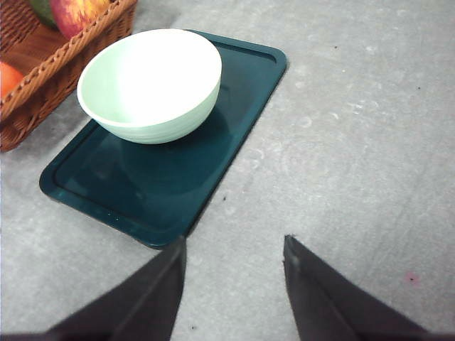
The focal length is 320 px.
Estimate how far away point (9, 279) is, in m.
0.264
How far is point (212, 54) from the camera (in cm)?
30.1
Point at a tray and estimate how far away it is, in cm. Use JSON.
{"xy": [149, 191], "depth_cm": 29.5}
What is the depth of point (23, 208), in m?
0.301
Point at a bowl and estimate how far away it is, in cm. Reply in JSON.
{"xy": [149, 88], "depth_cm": 34.4}
